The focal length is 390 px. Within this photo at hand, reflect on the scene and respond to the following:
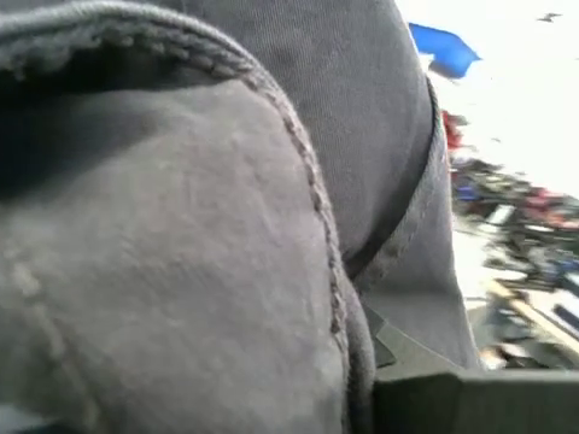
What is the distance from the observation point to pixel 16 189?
51mm

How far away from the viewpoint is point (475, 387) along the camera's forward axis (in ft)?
0.120

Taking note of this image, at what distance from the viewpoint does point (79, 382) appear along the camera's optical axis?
0.033 metres

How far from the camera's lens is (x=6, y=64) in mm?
48

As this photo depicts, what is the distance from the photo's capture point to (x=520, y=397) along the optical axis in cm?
3.7

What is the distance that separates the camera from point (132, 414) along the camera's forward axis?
0.035 meters

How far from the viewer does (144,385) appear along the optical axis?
33mm

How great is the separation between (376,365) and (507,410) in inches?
0.98

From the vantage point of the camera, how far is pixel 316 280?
0.063 meters

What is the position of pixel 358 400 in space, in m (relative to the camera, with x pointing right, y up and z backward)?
(0.010, -0.027, -0.059)

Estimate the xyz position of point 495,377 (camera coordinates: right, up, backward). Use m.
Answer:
(0.019, -0.015, -0.037)

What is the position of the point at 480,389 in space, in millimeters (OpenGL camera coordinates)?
(17, -16, -37)

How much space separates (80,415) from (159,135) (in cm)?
3.7

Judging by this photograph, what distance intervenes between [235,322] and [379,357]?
2.5 centimetres

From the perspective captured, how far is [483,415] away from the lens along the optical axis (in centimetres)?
3.7
